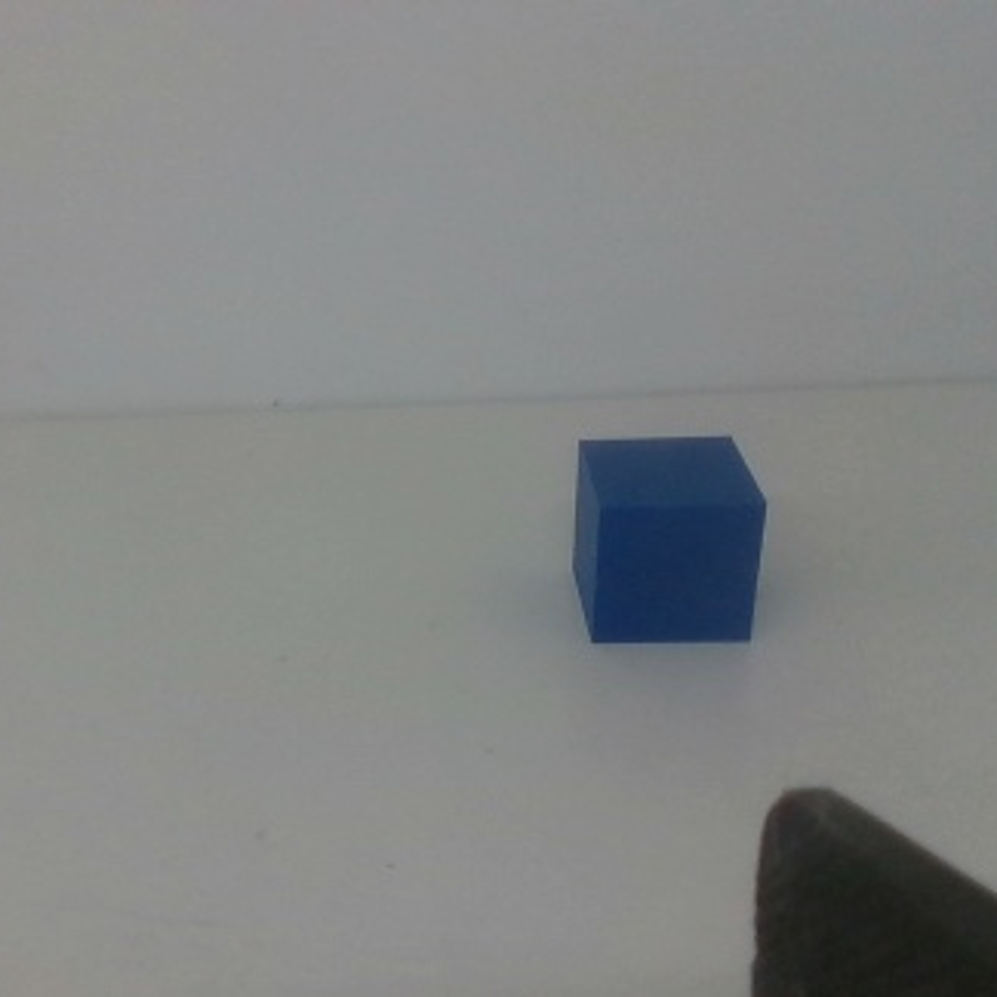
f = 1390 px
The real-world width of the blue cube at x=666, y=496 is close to 57 millimeters.
